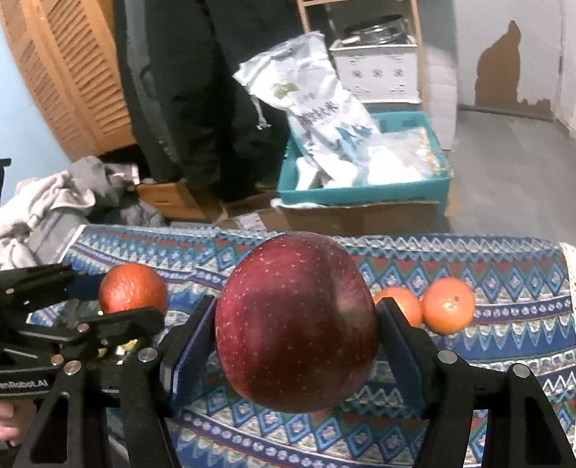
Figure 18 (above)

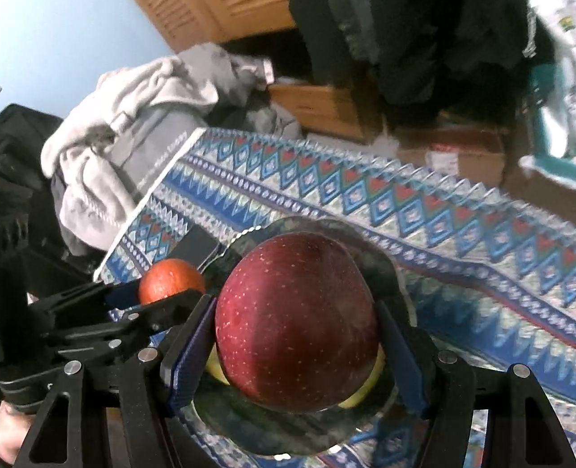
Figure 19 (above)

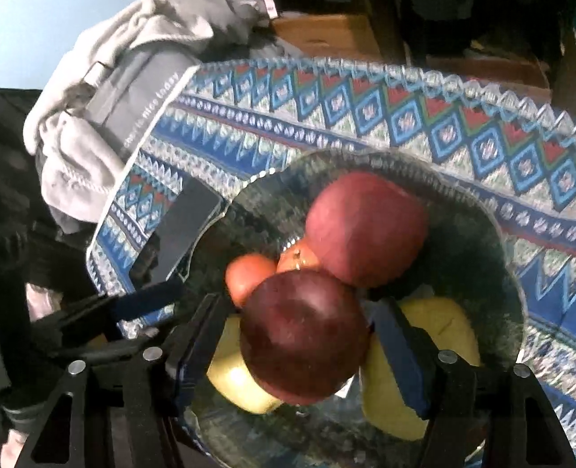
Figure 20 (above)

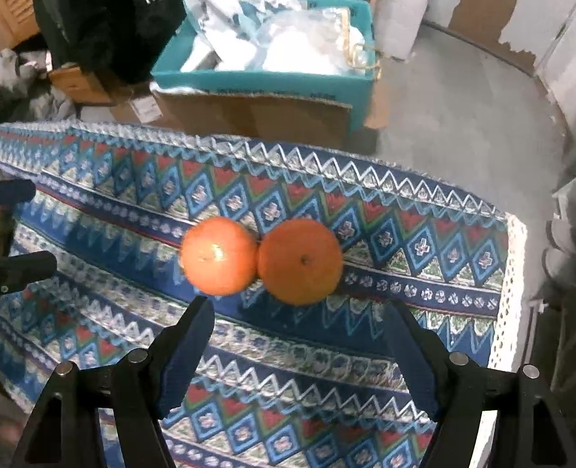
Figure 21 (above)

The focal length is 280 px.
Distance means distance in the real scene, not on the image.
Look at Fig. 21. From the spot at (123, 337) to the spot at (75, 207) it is 17cm.
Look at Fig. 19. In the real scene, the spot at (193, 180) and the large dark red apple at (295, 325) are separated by 44cm, point to point.
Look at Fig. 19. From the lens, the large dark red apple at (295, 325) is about 8cm away.
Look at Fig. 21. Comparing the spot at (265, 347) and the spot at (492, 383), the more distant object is the spot at (265, 347).
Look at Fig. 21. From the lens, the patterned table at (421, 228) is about 24cm away.
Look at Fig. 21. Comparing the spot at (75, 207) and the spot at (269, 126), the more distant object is the spot at (269, 126).
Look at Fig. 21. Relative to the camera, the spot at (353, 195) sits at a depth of 25cm.
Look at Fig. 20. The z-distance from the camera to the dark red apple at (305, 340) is 12cm.
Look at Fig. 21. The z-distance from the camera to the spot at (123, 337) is 23cm.
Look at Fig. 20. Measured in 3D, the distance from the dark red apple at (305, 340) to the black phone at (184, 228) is 23cm.
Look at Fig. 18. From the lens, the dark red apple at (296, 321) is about 8cm away.
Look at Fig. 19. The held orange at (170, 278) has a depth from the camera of 16cm.
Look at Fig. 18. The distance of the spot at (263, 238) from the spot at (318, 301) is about 36cm.
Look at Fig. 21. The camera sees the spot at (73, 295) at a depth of 24cm.
